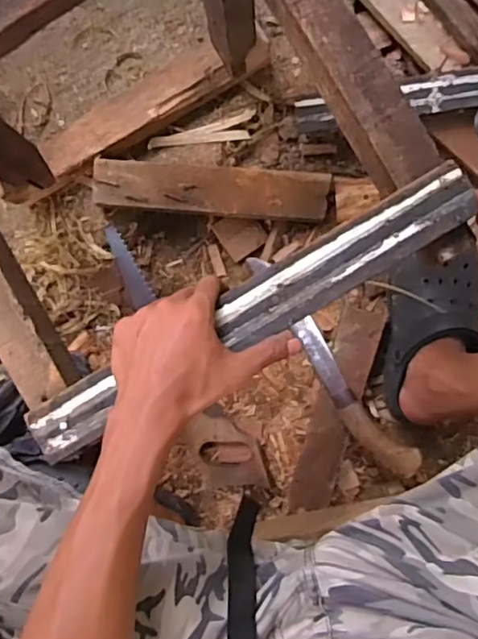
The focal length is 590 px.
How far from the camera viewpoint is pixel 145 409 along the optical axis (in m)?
0.433

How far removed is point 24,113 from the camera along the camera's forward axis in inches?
34.09

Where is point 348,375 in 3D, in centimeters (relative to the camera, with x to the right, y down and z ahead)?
(14.8, 7.6, 80.4)

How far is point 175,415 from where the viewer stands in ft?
1.428

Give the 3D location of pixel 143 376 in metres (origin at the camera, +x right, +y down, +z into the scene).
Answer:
(-0.072, 0.043, 0.444)

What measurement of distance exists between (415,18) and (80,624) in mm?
803

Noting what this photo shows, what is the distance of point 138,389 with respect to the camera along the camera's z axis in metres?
0.443

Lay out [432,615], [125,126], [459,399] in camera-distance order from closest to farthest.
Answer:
[432,615]
[459,399]
[125,126]

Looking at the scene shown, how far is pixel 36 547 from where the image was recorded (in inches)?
18.45

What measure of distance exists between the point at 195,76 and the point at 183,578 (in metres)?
0.635

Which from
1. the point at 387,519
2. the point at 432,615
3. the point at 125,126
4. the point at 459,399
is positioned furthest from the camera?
the point at 125,126

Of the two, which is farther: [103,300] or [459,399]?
[103,300]

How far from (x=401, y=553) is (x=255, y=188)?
507 mm

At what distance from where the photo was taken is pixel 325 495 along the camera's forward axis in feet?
2.679

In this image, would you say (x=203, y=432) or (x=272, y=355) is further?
(x=203, y=432)

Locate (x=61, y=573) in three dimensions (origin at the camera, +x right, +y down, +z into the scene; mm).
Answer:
(-120, 171, 394)

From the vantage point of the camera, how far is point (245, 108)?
2.763 feet

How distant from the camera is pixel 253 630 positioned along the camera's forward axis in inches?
18.15

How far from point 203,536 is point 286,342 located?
224 mm

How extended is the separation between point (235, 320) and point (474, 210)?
20.9cm

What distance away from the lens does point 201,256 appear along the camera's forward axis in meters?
0.879

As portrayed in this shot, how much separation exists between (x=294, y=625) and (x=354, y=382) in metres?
0.382

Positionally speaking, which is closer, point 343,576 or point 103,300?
point 343,576
